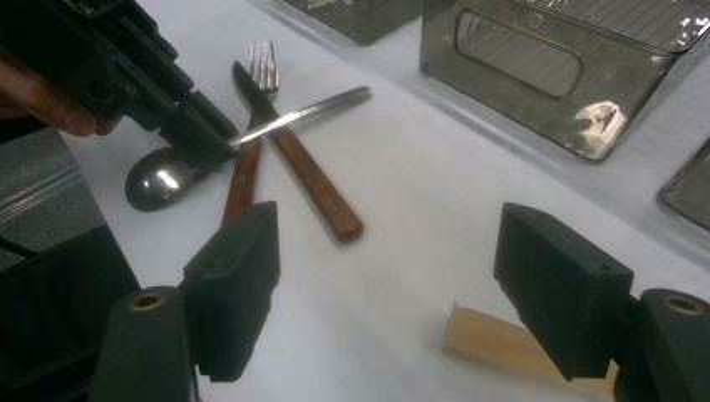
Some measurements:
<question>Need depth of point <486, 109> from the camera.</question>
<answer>approximately 0.261 meters</answer>
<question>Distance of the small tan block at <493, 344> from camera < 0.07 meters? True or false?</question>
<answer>false</answer>
